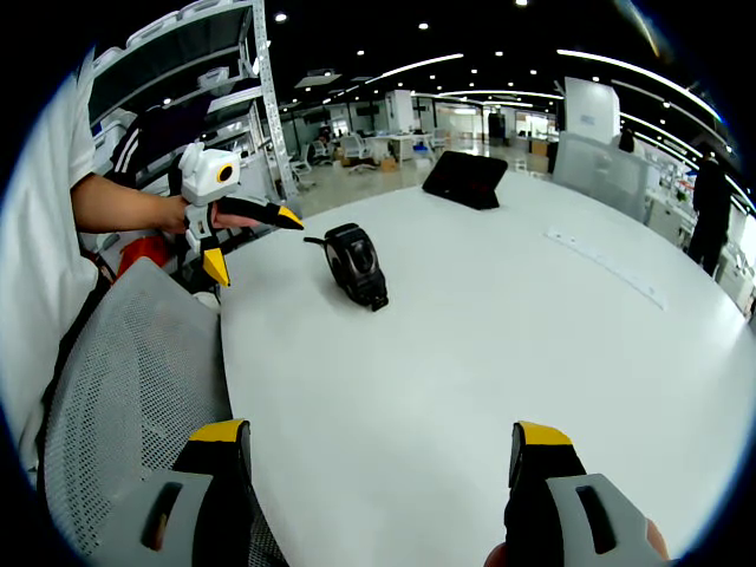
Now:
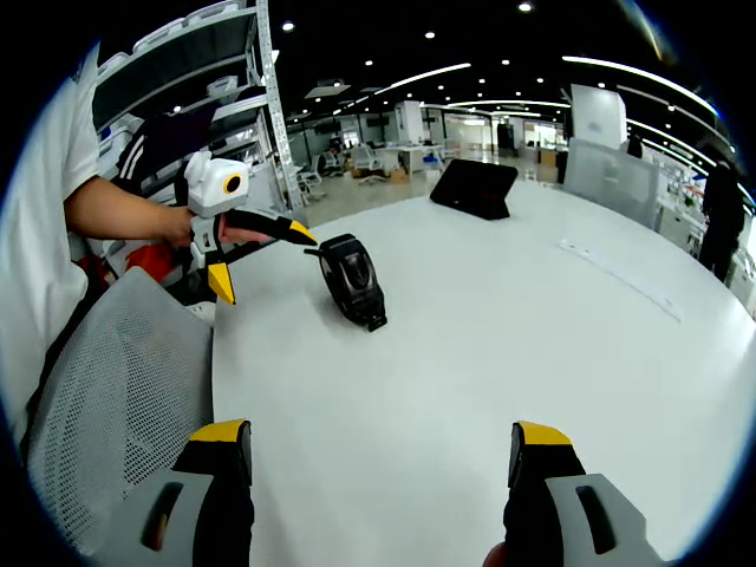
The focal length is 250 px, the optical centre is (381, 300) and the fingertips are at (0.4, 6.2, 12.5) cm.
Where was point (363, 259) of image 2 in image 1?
[367, 246]
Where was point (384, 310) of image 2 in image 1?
[386, 291]
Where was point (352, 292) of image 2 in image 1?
[357, 276]
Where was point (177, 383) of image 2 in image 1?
[189, 369]
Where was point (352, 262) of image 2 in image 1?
[358, 249]
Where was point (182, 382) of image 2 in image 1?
[192, 367]
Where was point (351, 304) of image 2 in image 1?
[356, 286]
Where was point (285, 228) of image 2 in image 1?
[274, 214]
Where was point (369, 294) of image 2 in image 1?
[372, 277]
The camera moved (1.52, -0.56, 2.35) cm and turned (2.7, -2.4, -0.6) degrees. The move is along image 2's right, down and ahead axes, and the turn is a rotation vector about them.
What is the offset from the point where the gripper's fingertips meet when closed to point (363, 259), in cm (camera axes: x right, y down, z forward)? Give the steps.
In image 1: (367, 246)
Lens distortion: small
With the camera's turn undone = (367, 246) rotated by (-2.7, 2.4, 0.6) degrees = (378, 258)
Disparity in x = 378 − 363 = 15 px
Pixels from centre = 378 − 381 = -3 px
Depth = (focal length × move right − pixels from centre × move ahead) / disparity = (250 × 1.52 − (-3) × 2.35) / 15 = (380 − (-7.05)) / 15 = 387.05 / 15 = 25.8 cm
Right of the camera = (x − centre x) × depth / focal length = (363 − 381) × 25.8 / 250 = -1.9 cm
Down from the camera = (y − centre y) × depth / focal length = (259 − 300) × 25.8 / 250 = -4.2 cm
From the fingertips = (right, down, depth) − fingertips = (-1.9, -4.2, 25.8) − (0.4, 6.2, 12.5) = (-2.3, -10.4, 13.3) cm
Is that point where the fingertips would close? no
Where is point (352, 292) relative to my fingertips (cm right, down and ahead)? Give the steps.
In image 1: (357, 276)
Lens distortion: small
With the camera's turn undone = (357, 276) rotated by (-2.7, 2.4, 0.6) degrees = (368, 288)
Disparity in x = 368 − 352 = 16 px
Pixels from centre = 368 − 381 = -13 px
Depth = (focal length × move right − pixels from centre × move ahead) / disparity = (250 × 1.52 − (-13) × 2.35) / 16 = (380 − (-30.55)) / 16 = 410.55 / 16 = 25.7 cm
Right of the camera = (x − centre x) × depth / focal length = (352 − 381) × 25.7 / 250 = -3.0 cm
Down from the camera = (y − centre y) × depth / focal length = (292 − 300) × 25.7 / 250 = -0.8 cm
From the fingertips = (right, down, depth) − fingertips = (-3.0, -0.8, 25.7) − (0.4, 6.2, 12.5) = (-3.4, -7.0, 13.2) cm
Is that point where the fingertips would close? no
